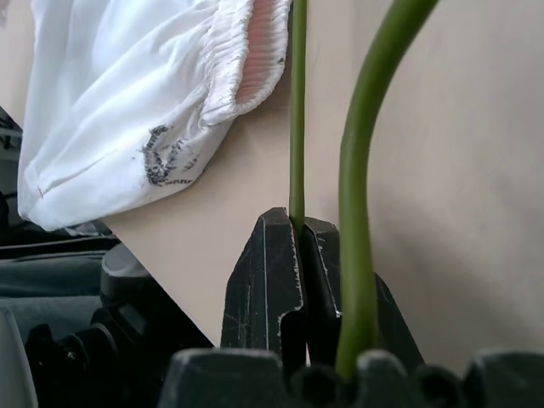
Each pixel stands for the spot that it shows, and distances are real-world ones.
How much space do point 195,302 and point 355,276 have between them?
12.3cm

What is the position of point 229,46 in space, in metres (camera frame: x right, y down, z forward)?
(-0.016, -0.064, 0.136)

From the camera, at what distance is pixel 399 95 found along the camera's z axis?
0.355 ft

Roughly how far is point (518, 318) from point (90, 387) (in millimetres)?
304

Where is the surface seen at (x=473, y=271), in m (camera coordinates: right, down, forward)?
(0.056, 0.018, 0.092)

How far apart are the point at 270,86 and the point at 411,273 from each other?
83 mm

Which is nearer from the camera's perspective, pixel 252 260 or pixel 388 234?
pixel 252 260

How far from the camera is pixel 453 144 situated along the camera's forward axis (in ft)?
0.319

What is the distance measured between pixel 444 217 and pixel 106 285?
0.367 metres

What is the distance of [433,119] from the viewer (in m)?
0.101

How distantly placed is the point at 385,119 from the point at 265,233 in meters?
0.063

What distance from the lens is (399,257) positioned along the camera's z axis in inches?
4.08

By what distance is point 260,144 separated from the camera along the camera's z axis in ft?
0.469

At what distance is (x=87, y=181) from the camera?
0.195 meters

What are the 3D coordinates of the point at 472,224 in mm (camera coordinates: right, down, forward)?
(56, 6, 93)

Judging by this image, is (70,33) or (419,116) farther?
(70,33)

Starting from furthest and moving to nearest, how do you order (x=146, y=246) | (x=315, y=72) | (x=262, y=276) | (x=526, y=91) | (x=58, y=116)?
(x=58, y=116), (x=146, y=246), (x=315, y=72), (x=526, y=91), (x=262, y=276)

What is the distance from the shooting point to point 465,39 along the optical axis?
3.83 inches

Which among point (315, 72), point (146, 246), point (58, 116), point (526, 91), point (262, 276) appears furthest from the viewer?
point (58, 116)

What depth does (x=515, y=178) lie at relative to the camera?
0.087 meters

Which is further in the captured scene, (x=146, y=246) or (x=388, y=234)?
(x=146, y=246)

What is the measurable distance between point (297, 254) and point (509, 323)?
2.44 inches

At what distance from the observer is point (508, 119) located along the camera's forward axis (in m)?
0.089
